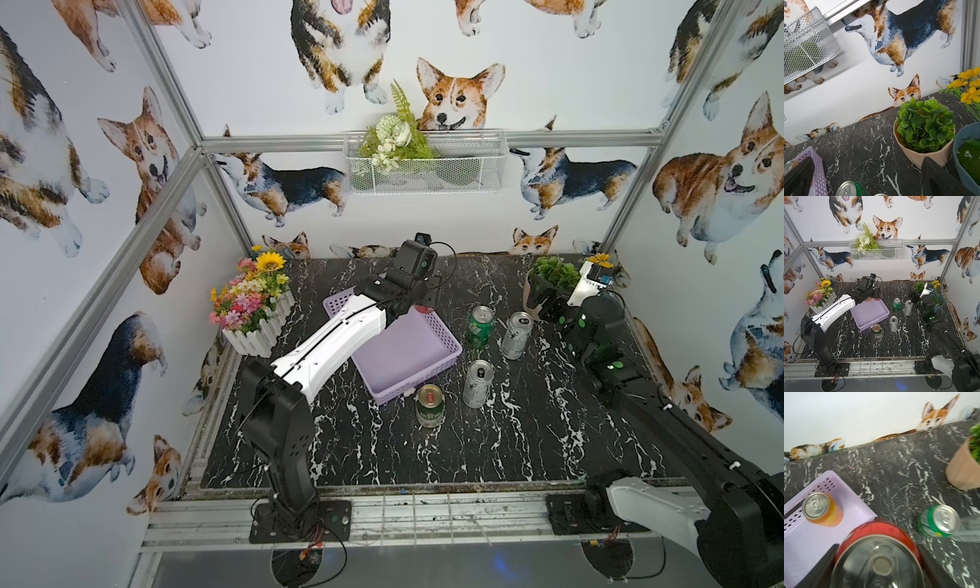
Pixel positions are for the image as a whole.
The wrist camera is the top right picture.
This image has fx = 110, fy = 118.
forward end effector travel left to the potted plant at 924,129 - 0.122 m
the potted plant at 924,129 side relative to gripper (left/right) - right
